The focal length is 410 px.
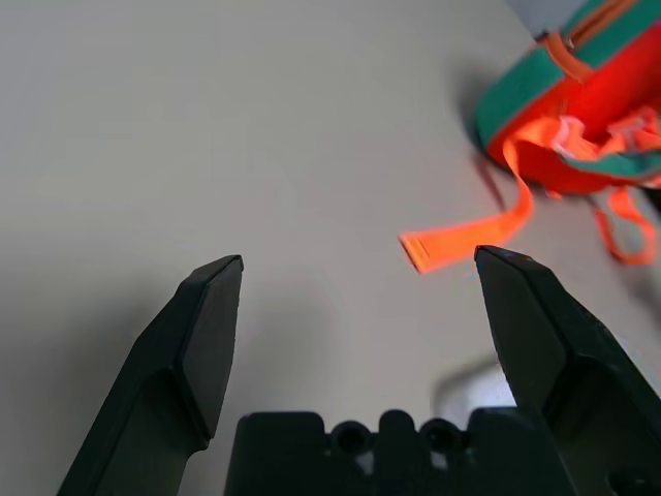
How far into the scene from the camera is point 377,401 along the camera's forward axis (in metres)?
0.211

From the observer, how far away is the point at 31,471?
0.127 m

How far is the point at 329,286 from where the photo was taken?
0.227 meters

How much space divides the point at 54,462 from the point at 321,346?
0.115m

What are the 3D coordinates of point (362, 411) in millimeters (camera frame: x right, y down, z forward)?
(15, 79, 203)

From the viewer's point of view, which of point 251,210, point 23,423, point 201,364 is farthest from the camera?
point 251,210

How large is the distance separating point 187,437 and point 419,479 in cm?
5.2

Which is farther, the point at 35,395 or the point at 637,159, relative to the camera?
the point at 637,159

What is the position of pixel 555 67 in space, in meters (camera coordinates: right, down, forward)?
(0.198, -0.163, 0.360)

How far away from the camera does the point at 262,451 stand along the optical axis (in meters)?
0.061

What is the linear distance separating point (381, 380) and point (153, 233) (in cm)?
13.6

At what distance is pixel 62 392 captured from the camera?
0.140 meters

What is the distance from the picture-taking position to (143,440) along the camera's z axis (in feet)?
0.232

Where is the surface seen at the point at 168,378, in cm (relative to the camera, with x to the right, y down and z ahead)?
(-3.1, 2.4, 7.7)

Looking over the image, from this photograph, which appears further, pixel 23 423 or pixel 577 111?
pixel 577 111

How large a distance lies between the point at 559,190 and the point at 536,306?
388mm

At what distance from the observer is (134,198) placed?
0.614 feet

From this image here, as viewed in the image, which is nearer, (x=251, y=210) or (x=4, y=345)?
(x=4, y=345)

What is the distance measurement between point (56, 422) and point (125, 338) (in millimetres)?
35

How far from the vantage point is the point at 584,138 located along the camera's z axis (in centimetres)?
39.0

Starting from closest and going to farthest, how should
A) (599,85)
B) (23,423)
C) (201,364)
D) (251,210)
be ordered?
(201,364), (23,423), (251,210), (599,85)

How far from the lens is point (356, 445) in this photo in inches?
2.54

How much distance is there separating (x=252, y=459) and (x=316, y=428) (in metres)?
0.011
